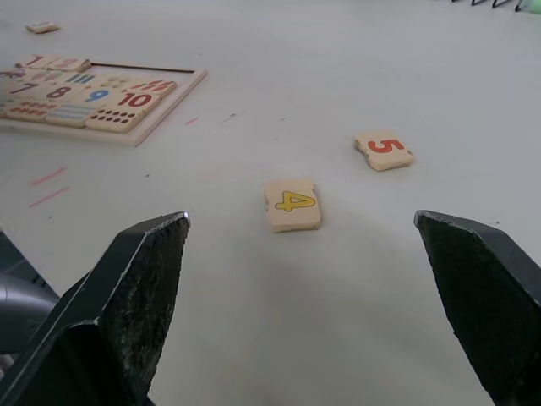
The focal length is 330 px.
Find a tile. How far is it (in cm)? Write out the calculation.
Location: (292, 200)
Edge pixels: (267, 207), (318, 203)
Size in pixels = sqrt((318 - 267)^2 + (207 - 203)^2) = 51 px
True size ≈ 2.6 cm
Depth = focal length * true size / size in pixels = 330 * 2.6 / 51 = 16.8 cm
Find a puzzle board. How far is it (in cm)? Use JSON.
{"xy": [47, 96], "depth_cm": 27.4}
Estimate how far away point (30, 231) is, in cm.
17.1
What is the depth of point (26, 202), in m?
0.188
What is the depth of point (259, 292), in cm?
14.2
